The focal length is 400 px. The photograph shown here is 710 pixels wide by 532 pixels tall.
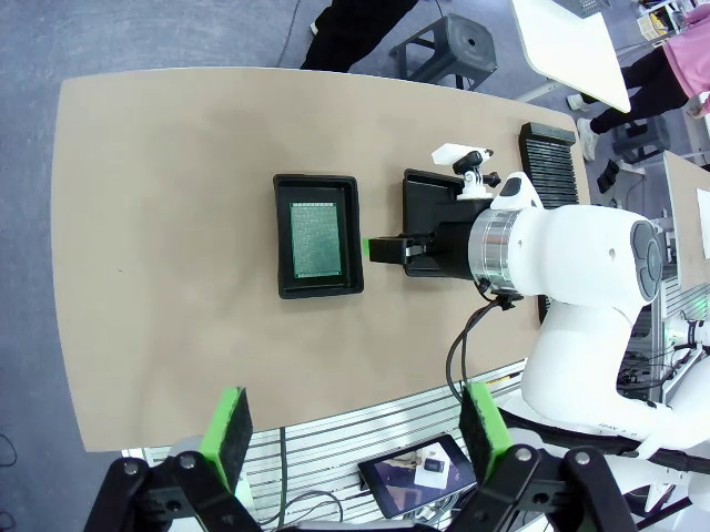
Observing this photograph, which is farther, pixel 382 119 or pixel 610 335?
pixel 382 119

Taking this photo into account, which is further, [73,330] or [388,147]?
[388,147]

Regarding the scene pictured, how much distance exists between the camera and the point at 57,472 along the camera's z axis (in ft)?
3.557

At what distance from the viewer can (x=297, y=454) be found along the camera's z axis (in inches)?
29.89

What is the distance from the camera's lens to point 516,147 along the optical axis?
2.745 ft

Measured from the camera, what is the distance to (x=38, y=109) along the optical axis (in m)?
1.087

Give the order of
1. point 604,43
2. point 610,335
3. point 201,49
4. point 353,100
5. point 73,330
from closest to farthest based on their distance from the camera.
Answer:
1. point 610,335
2. point 73,330
3. point 353,100
4. point 604,43
5. point 201,49

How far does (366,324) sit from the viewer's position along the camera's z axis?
674mm

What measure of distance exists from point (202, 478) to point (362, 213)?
0.599 metres

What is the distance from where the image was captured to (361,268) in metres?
0.641

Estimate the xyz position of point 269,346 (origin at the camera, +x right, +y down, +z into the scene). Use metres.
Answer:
(-0.135, 0.117, 0.606)

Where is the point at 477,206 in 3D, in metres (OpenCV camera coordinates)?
(0.127, -0.067, 0.399)

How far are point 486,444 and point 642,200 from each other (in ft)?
11.980

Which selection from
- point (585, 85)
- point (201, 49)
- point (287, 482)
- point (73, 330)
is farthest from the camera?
point (201, 49)

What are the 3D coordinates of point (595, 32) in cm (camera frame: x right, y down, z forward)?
(87.7, -87.4, 108.4)

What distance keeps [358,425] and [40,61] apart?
68.94 inches

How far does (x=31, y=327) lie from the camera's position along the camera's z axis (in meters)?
1.089

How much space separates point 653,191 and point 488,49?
2586 millimetres

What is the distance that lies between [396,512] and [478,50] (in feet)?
5.420

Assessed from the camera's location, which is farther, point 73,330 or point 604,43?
point 604,43

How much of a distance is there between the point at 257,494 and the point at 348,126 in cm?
74.0

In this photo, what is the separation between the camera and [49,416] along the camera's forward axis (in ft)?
3.600

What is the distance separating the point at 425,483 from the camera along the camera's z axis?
2.538 ft
